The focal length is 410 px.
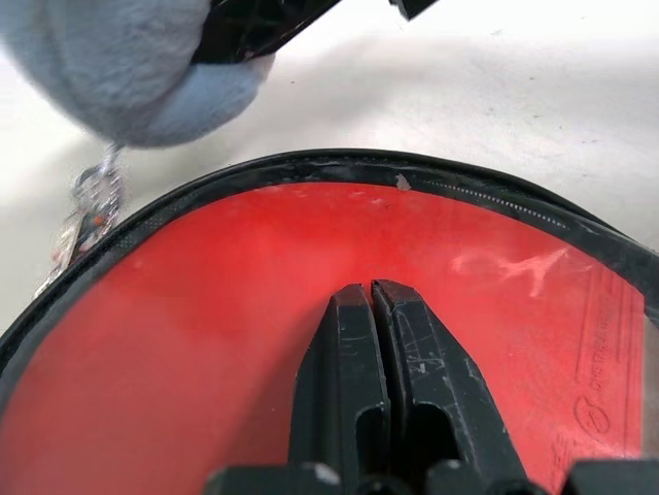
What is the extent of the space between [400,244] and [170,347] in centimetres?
7.0

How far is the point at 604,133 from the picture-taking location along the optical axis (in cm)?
19.2

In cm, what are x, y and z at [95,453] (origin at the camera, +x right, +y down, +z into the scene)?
(-5.1, 4.5, 8.8)

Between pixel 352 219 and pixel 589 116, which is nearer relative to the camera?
pixel 352 219

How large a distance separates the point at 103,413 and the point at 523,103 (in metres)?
0.225

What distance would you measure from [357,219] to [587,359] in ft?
0.239

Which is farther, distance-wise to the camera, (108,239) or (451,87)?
(451,87)

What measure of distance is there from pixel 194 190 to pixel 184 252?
0.024 metres

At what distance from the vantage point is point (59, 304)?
0.112m

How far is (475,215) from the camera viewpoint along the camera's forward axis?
0.422 feet

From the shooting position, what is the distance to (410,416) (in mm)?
61

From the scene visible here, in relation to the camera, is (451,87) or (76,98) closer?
(76,98)

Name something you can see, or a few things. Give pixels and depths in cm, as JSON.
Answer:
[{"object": "case", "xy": [205, 341], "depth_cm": 10.3}]

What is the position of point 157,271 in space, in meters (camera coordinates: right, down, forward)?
(-0.050, 0.007, 0.117)

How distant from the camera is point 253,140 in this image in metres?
0.185

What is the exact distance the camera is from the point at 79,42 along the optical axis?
3.78 inches

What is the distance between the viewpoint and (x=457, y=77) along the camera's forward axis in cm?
22.6

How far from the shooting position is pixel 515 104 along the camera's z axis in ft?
0.686
